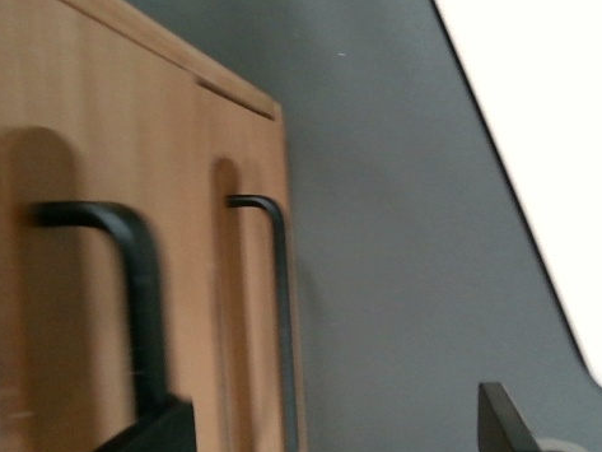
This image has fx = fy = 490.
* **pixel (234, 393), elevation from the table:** 0.14 m.
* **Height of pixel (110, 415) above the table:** 0.26 m.
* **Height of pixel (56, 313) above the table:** 0.28 m.
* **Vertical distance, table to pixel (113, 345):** 0.26 m.
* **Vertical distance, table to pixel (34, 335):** 0.29 m.
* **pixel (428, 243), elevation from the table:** 0.00 m.
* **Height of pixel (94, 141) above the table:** 0.25 m.
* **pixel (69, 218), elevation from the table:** 0.28 m.
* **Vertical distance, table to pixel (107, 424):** 0.26 m.
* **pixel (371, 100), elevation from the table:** 0.00 m.
